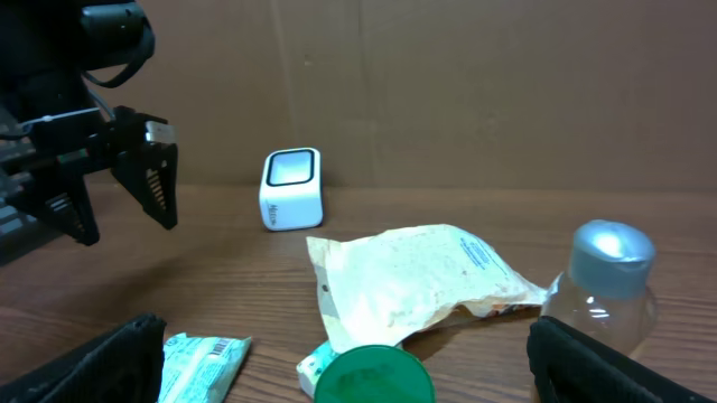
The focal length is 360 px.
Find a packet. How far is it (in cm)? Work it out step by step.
Location: (397, 278)
Endpoints: (319, 295), (511, 269)
Span in pixels = sqrt((511 - 319)**2 + (295 - 269)**2) = 194 px
True span ~ 19.0 cm
Distance = focal length * true span / span in pixels = 360 * 19.0 / 194 = 35.3 cm
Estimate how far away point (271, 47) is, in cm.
60.3
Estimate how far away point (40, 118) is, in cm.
28.6
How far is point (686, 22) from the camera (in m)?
0.439
